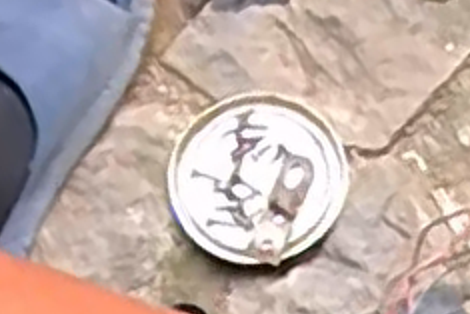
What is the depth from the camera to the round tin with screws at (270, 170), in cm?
73.2
